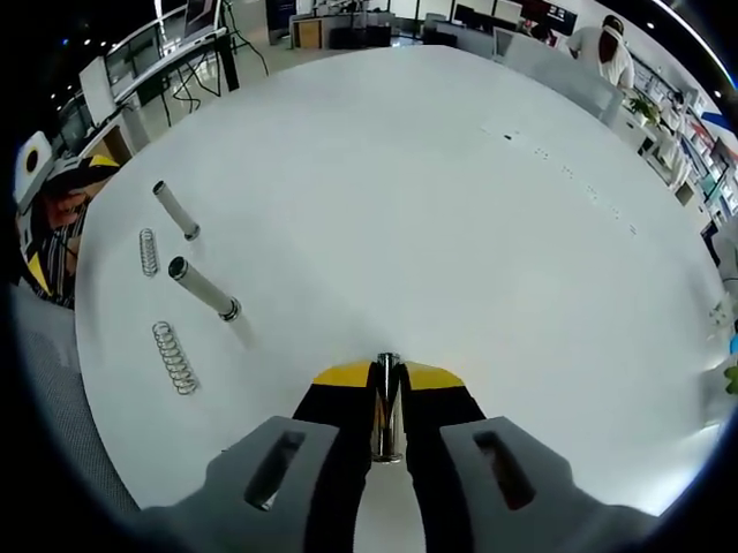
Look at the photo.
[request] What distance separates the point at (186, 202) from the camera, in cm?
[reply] 19.7 centimetres
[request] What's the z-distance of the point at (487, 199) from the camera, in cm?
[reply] 21.0 centimetres
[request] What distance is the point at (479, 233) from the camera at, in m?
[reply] 0.185 metres
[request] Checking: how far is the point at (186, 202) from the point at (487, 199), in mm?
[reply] 309 millimetres
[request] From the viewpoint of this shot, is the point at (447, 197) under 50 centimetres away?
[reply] Yes
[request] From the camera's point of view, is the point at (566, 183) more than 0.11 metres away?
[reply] Yes
